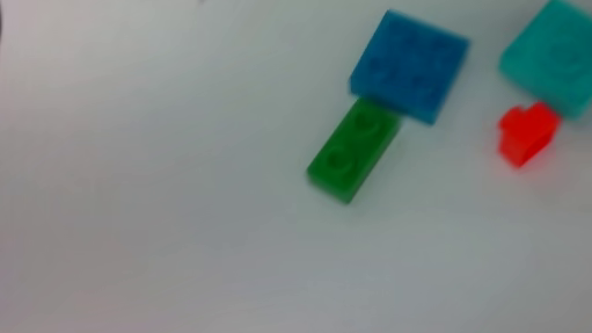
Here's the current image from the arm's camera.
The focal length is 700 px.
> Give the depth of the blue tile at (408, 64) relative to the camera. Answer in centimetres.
24.0 centimetres.
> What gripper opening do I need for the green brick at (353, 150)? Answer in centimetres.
1.7 centimetres.
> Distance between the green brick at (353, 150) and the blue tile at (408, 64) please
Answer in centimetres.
3.6 centimetres.
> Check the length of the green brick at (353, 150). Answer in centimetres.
3.4 centimetres.
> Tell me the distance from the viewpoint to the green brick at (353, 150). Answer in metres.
0.227 metres.
